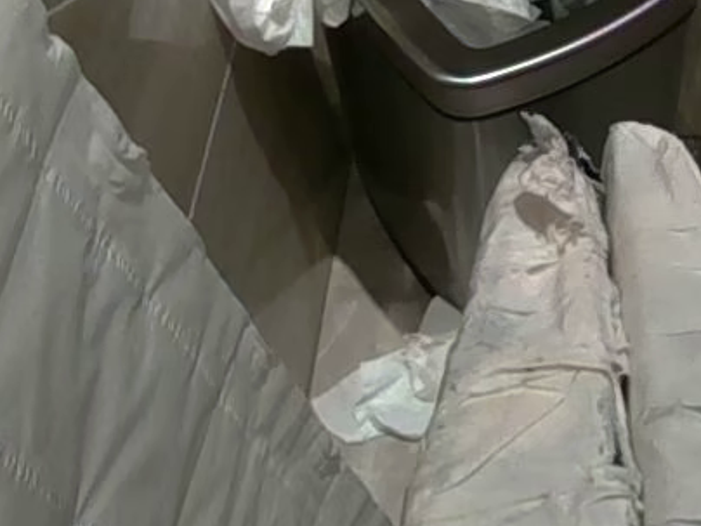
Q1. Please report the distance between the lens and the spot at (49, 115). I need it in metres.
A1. About 0.224 metres

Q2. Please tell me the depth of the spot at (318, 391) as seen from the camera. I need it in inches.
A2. About 31.8 inches

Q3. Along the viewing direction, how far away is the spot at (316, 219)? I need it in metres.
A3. About 0.802 metres

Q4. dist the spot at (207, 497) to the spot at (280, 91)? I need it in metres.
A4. About 0.424 metres

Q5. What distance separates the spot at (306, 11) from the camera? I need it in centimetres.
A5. About 59.1 centimetres

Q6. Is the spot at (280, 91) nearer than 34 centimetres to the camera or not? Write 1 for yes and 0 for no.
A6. 0

